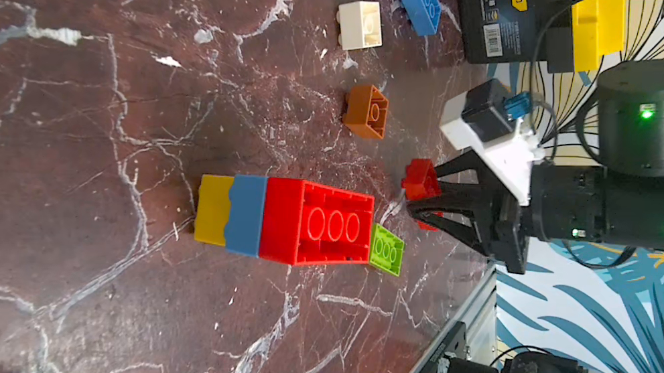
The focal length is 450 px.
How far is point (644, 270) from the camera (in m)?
0.670
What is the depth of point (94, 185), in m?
0.193
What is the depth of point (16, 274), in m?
0.168
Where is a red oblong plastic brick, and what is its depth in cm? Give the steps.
Location: (319, 222)
Edges: (312, 263), (322, 186)
Apparent size = √((322 - 312)² + (263 - 186)²) = 78 px
True size ≈ 3.1 cm
Depth = focal length · true size / apparent size = 450 · 3.1 / 78 = 17.9 cm
